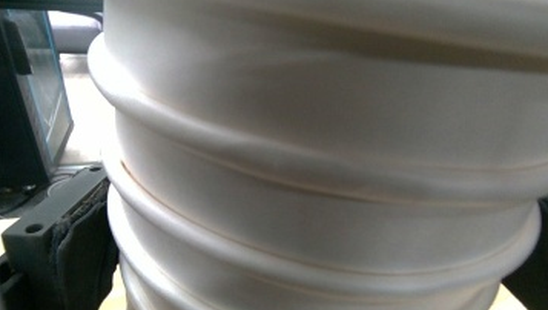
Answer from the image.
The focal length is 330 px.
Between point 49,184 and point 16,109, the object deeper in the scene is point 49,184.
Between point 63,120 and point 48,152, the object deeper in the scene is point 63,120.
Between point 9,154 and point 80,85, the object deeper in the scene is point 80,85.
